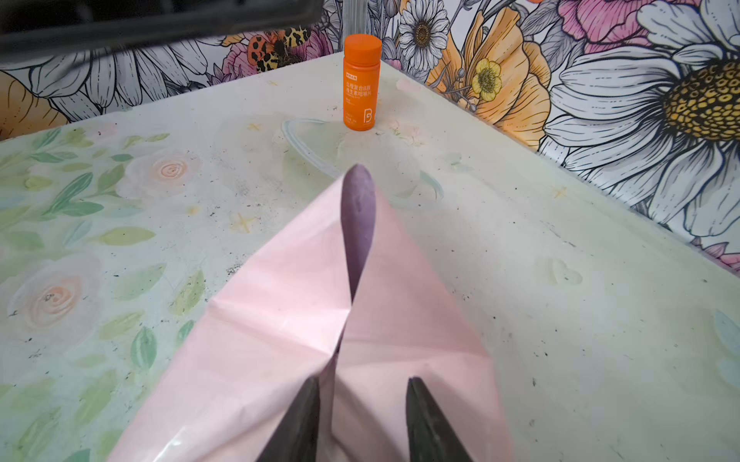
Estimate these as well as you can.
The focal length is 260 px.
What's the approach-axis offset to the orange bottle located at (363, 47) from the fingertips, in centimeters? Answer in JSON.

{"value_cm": 35.5}

